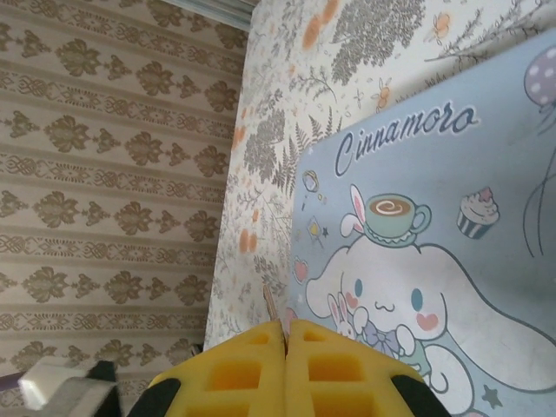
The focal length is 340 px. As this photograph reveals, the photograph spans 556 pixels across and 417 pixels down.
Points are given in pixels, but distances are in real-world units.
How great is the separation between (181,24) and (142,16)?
0.075 m

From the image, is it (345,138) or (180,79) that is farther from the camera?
(180,79)

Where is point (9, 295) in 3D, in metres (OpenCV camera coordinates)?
(-0.489, 0.158, 0.603)

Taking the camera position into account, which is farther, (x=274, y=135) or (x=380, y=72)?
(x=274, y=135)

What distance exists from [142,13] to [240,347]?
761 mm

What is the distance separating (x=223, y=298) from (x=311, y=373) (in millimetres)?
540

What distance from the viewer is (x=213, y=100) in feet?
2.387

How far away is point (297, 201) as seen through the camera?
223 mm

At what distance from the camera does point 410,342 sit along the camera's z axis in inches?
5.00

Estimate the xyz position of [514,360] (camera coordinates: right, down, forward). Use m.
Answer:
(0.066, 0.043, 0.094)

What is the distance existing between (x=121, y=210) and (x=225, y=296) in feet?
0.923

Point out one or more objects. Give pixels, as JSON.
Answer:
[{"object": "thin key", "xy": [269, 302]}]

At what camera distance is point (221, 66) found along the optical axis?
0.729m

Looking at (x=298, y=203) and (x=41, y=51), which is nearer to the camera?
(x=298, y=203)

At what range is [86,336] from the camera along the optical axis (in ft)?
2.164

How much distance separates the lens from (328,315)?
177 mm

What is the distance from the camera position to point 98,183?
25.62 inches

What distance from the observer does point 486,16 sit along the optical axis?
0.198 meters
